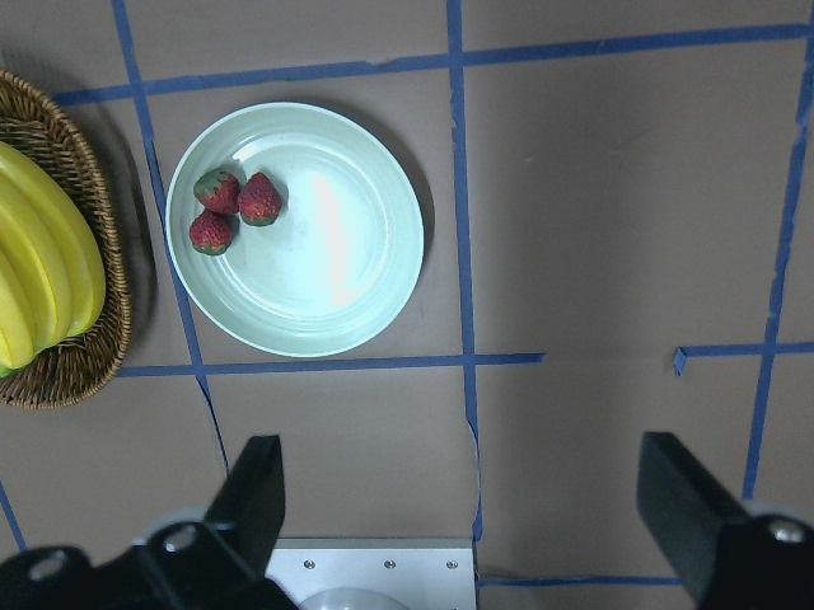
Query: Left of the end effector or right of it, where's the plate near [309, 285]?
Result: left
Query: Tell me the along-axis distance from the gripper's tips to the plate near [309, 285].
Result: approximately 0.324 metres
